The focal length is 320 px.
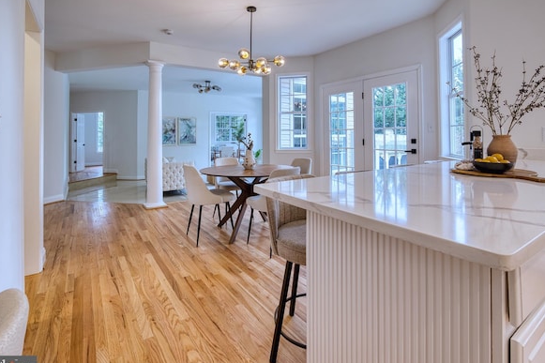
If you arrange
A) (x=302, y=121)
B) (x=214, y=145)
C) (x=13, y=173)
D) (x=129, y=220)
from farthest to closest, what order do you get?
1. (x=214, y=145)
2. (x=302, y=121)
3. (x=129, y=220)
4. (x=13, y=173)

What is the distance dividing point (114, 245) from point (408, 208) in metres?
3.33

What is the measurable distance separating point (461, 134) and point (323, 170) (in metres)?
2.41

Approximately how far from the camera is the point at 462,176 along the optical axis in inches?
60.5

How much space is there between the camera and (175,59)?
512 centimetres

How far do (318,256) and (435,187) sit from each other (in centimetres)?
53

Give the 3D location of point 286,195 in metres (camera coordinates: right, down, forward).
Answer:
(0.05, 0.05, 1.07)

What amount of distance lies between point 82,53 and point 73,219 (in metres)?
2.80

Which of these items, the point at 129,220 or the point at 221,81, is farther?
the point at 221,81

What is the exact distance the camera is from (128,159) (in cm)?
915

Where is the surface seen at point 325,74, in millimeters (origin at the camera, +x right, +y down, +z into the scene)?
(911, -1826, 5376)

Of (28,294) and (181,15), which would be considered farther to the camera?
(181,15)

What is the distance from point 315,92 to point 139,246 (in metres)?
3.86

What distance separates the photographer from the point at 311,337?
3.81 feet

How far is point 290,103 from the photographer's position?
5.78 m

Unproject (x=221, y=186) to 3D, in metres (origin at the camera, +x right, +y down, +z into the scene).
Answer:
(-0.73, 0.06, 4.53)

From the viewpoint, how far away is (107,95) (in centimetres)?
913

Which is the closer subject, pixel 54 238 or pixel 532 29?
pixel 532 29

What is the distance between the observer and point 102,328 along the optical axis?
1842mm

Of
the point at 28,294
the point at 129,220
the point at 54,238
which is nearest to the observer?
the point at 28,294

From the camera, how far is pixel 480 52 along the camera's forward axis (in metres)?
2.81

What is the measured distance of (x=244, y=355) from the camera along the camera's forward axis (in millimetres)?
1622

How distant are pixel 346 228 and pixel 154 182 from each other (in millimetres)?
4780
